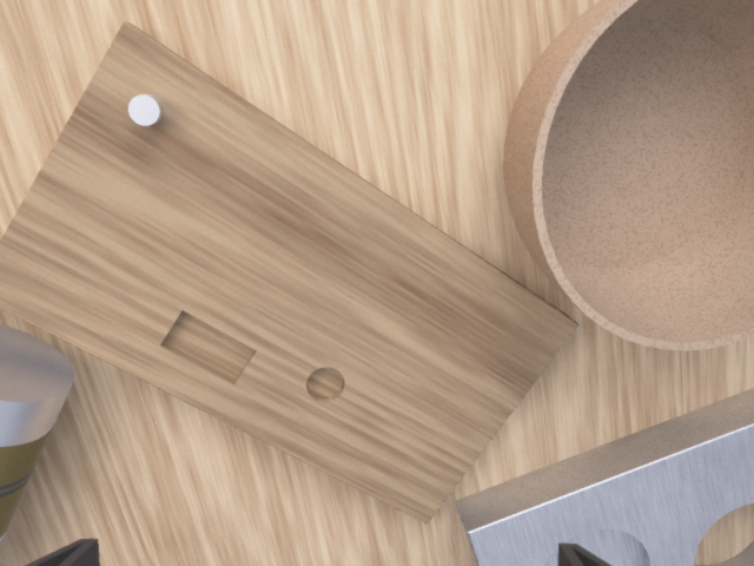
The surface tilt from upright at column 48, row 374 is 0°.
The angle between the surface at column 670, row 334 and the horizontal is 89°.
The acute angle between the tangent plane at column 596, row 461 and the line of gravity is 0°.
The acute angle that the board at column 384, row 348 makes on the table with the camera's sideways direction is 34°.
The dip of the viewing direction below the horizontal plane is 71°.
